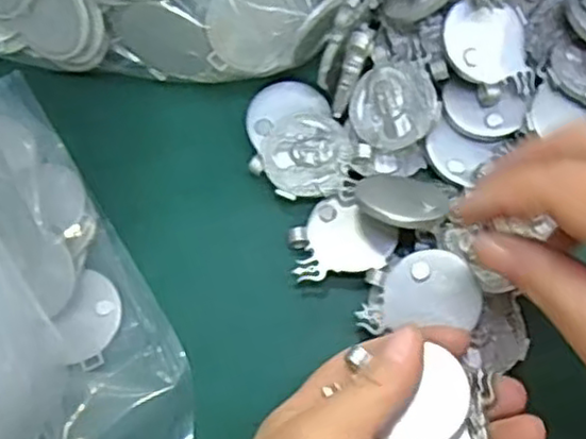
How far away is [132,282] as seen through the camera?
31.9cm

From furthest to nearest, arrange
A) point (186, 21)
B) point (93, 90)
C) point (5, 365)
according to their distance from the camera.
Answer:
1. point (93, 90)
2. point (186, 21)
3. point (5, 365)

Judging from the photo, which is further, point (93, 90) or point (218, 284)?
point (93, 90)

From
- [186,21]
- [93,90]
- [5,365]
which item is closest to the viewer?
[5,365]

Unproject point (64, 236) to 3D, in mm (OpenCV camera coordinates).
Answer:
(-96, 7, 308)

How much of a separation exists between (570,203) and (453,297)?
0.087 meters

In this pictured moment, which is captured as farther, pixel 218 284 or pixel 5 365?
pixel 218 284

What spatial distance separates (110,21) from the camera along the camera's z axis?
324 millimetres

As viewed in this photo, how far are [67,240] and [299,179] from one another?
0.334 ft

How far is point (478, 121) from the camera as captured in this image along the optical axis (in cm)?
31.5

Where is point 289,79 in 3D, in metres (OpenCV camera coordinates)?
(-0.001, -0.065, 0.336)

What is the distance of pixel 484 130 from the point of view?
31.4 cm

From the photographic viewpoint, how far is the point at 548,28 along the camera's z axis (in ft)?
1.050

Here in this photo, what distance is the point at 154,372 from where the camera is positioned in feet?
0.989

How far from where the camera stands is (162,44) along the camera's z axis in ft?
1.044

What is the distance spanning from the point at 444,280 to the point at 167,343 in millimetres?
119

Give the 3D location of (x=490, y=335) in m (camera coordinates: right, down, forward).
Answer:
(0.082, 0.048, 0.295)

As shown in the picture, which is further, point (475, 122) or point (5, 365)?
point (475, 122)

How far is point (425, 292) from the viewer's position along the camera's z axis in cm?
28.6

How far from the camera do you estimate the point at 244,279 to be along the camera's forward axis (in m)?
0.316

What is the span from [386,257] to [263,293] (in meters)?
0.056

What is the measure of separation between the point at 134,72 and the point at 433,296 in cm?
17.3

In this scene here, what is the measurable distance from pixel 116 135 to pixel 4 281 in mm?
148
